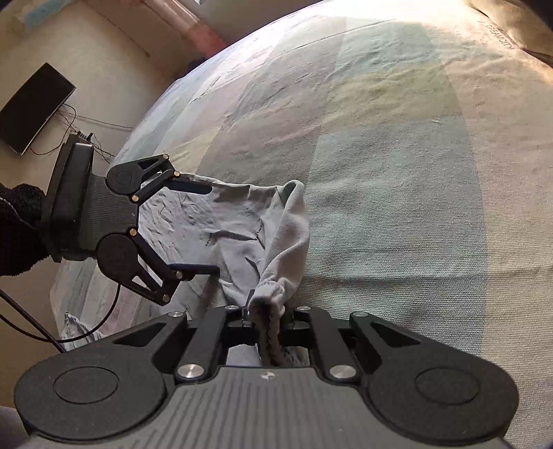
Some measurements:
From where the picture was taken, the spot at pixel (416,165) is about 0.197 m away.
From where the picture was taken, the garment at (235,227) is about 0.299 m away.
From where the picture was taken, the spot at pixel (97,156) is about 1.705 m away.
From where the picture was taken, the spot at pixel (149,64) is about 1.932 m away.
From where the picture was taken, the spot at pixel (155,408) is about 0.041 m away.
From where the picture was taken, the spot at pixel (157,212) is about 0.474 m away.
